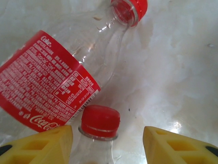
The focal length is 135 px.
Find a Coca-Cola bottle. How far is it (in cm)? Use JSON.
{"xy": [44, 88], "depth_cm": 7.3}
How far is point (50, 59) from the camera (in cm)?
7.4
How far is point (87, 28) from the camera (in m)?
0.138
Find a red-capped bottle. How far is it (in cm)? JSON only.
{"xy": [100, 121], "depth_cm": 9.4}
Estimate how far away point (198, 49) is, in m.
0.132
